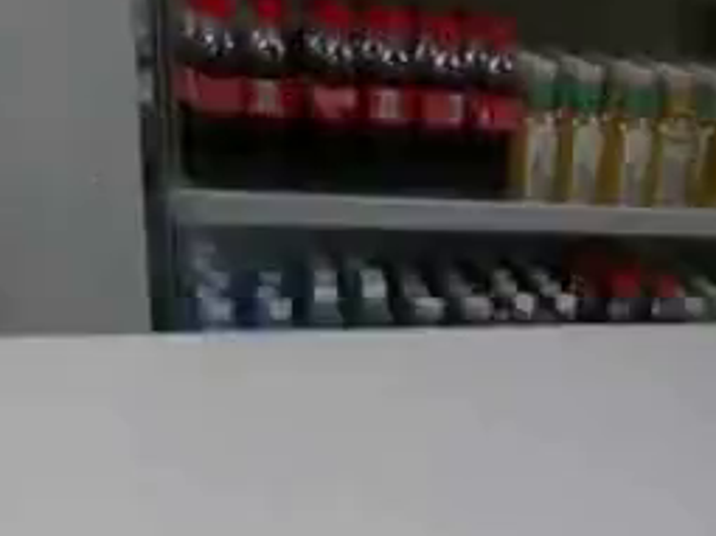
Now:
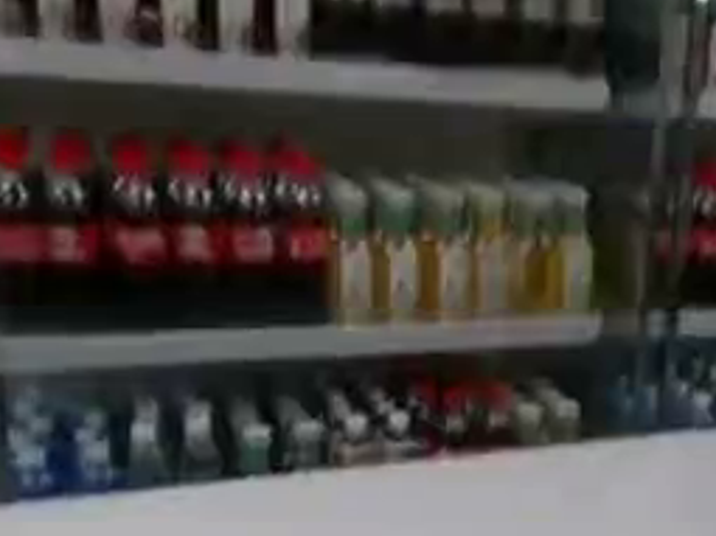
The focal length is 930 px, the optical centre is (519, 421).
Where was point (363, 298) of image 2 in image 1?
[545, 175]
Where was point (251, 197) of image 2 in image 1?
[445, 63]
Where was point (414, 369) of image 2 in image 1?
[579, 254]
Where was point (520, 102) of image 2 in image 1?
out of view
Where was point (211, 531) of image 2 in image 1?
[526, 369]
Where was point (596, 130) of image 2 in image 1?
out of view
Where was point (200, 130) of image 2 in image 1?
out of view
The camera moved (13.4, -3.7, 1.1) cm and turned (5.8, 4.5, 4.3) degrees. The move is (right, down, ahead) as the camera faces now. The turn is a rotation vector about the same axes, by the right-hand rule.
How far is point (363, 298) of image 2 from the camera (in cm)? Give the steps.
In image 1: (545, 175)
Lens distortion: small
Corrected for the turn = (545, 175) rotated by (-5.8, -4.5, -4.3) degrees = (457, 275)
Parallax in x = 457 − 363 = 94 px
Pixels from centre = 457 − 519 = -62 px
Depth = (focal length × move right − pixels from centre × move ahead) / parallax = (930 × 13.4 − (-62) × 1.1) / 94 = (12462 − (-68.2)) / 94 = 12530.2 / 94 = 133.3 cm
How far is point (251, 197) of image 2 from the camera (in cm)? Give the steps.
In image 1: (445, 63)
Lens distortion: small
Corrected for the turn = (445, 63) rotated by (-5.8, -4.5, -4.3) degrees = (352, 173)
Parallax in x = 352 − 251 = 101 px
Pixels from centre = 352 − 519 = -167 px
Depth = (focal length × move right − pixels from centre × move ahead) / parallax = (930 × 13.4 − (-167) × 1.1) / 101 = (12462 − (-183.7)) / 101 = 12645.7 / 101 = 125.2 cm
